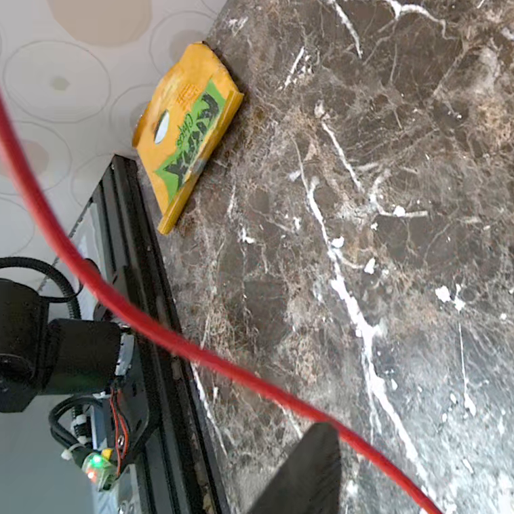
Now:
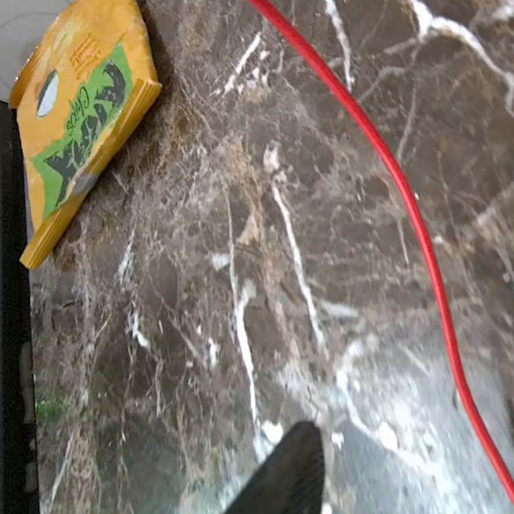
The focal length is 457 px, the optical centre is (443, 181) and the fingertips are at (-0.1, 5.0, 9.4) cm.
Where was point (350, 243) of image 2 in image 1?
[369, 132]
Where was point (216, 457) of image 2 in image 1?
[306, 273]
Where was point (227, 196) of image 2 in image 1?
[294, 140]
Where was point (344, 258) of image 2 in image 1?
[367, 140]
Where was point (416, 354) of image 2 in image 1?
[410, 167]
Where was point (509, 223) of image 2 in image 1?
[448, 88]
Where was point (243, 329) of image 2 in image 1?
[314, 202]
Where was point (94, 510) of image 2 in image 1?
[231, 344]
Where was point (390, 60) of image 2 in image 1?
[381, 34]
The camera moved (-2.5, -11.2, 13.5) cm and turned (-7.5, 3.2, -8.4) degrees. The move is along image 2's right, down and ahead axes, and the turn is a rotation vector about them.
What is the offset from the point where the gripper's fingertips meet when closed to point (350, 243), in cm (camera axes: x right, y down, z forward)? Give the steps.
In image 1: (369, 132)
Lens distortion: small
With the camera's turn undone = (369, 132) rotated by (7.5, -3.2, 8.4) degrees = (353, 57)
Disparity in y = 57 - 243 = -186 px
Pixels from centre = 57 - 181 = -124 px
Depth = (focal length * move down - pixels from centre * move ahead) / disparity = (457 * (-11.2) - (-124) * 13.5) / (-186) = (-5118.4 - (-1674)) / (-186) = -3444.4 / (-186) = 18.5 cm
Right of the camera = (x - centre x) * depth / focal length = (350 - 443) * 18.5 / 457 = -3.8 cm
Down from the camera = (y - centre y) * depth / focal length = (243 - 181) * 18.5 / 457 = 2.5 cm
Offset = (right, down, depth) - fingertips = (-3.8, 2.5, 18.5) - (-0.1, 5.0, 9.4) = (-3.7, -2.5, 9.1) cm
Would the fingertips close on that exact spot? no
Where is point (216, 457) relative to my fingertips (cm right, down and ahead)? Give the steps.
In image 1: (306, 273)
Lens distortion: small
With the camera's turn undone = (306, 273) rotated by (7.5, -3.2, 8.4) degrees = (272, 191)
Disparity in y = 191 - 457 = -266 px
Pixels from centre = 191 - 181 = 10 px
Depth = (focal length * move down - pixels from centre * move ahead) / disparity = (457 * (-11.2) - 10 * 13.5) / (-266) = (-5118.4 - 135) / (-266) = -5253.4 / (-266) = 19.7 cm
Right of the camera: about -9.8 cm
Down from the camera: about 11.1 cm
Offset = (right, down, depth) - fingertips = (-9.8, 11.1, 19.7) - (-0.1, 5.0, 9.4) = (-9.7, 6.1, 10.3) cm
Would the fingertips close on that exact spot? no
